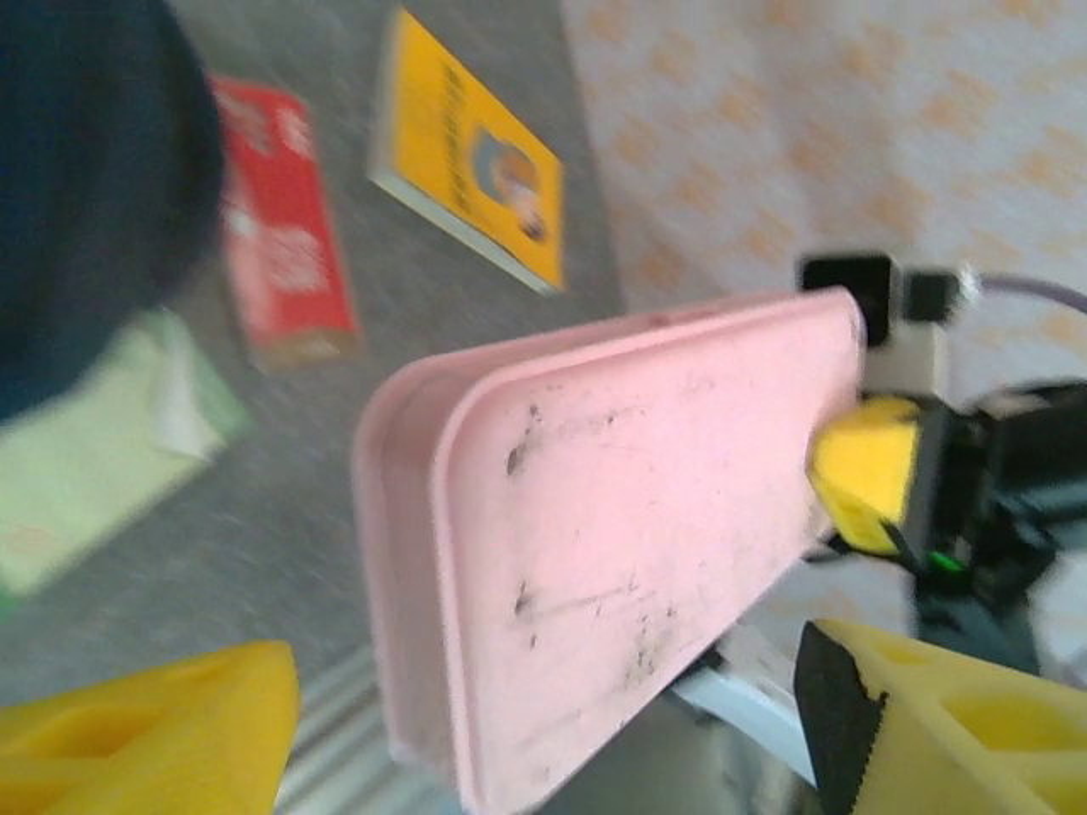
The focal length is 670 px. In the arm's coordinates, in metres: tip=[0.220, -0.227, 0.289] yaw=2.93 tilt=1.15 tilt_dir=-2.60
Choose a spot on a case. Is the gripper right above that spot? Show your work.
Case: pixel (629, 511)
Going straight down, the gripper lands at: (426, 646)
Error right in the image ≈ 0.044 m
Error up in the image ≈ 0.023 m
Image right, in the arm's axes = (cos(yaw), sin(yaw)) = (cos(2.93), sin(2.93)) = (-0.978, 0.210)
Image up, in the arm's axes = (-sin(yaw), cos(yaw)) = (-0.210, -0.978)
Move = error right · image right + error up · image up = 0.044 · (-0.978, 0.210) + 0.023 · (-0.210, -0.978) = (-0.048, -0.013) m
New position = tip + move = (0.220, -0.227) + (-0.048, -0.013) = (0.172, -0.240) m
Distance to move = √((-0.048)² + (-0.013)²) = 0.050 m
Lined up (within 0.02 m)? 0.050 ≥ 0.02, so no
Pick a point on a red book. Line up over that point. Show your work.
Red book: pixel (281, 223)
Going straight down, the gripper lands at: (426, 646)
Error right in the image ≈ 0.131 m (measured in the arm's xy plane; from this camera angle, the point appears left of the landing spot)
Error up in the image ≈ 0.206 m
Image right, in the arm's axes = (cos(yaw), sin(yaw)) = (cos(2.93), sin(2.93)) = (-0.978, 0.210)
Image up, in the arm's axes = (-sin(yaw), cos(yaw)) = (-0.210, -0.978)
Move = error right · image right + error up · image up = 0.131 · (-0.978, 0.210) + 0.206 · (-0.210, -0.978) = (-0.171, -0.174) m
New position = tip + move = (0.220, -0.227) + (-0.171, -0.174) = (0.049, -0.401) m
Distance to move = √((-0.171)² + (-0.174)²) = 0.244 m
Lined up before moving (within 0.02 m)? 0.244 ≥ 0.02, so no
